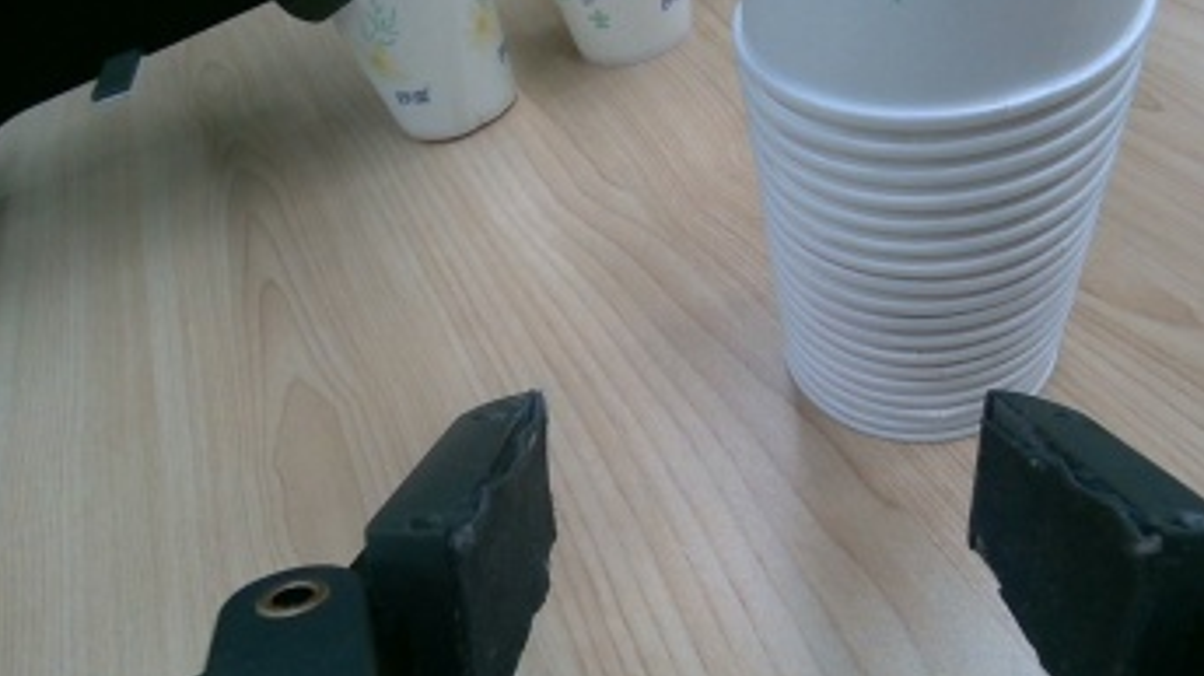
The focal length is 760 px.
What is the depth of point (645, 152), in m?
0.28
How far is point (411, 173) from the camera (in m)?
0.31
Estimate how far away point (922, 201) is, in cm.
13.1
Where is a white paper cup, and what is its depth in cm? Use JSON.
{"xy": [628, 22], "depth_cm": 30.6}
